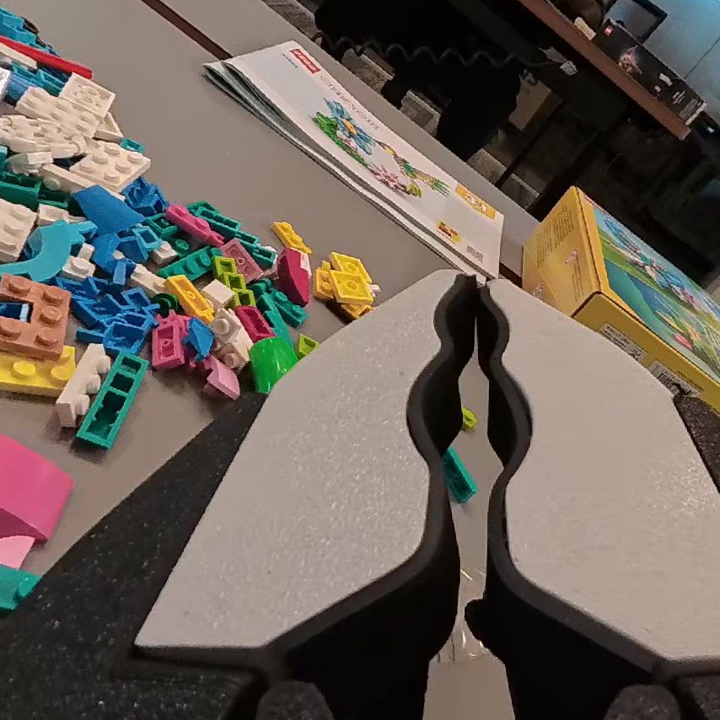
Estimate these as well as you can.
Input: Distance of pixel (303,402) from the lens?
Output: 0.095 meters
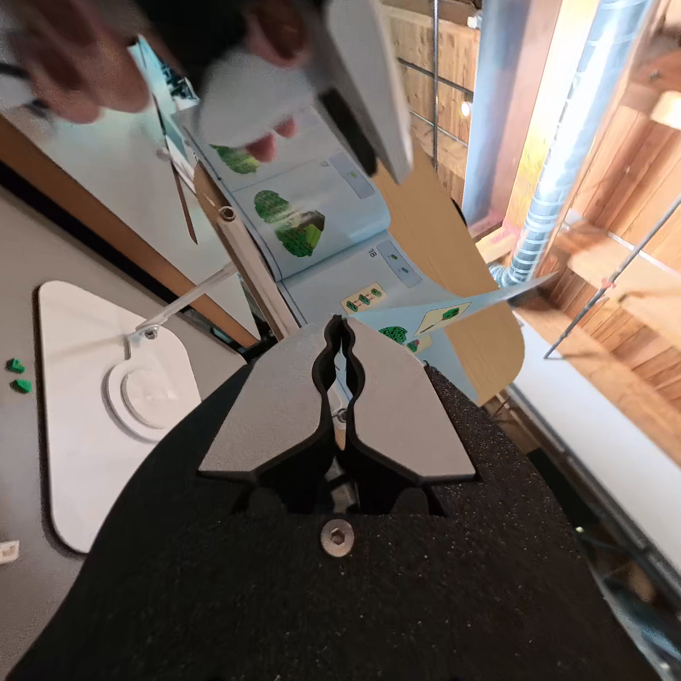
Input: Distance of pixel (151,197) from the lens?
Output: 0.441 meters
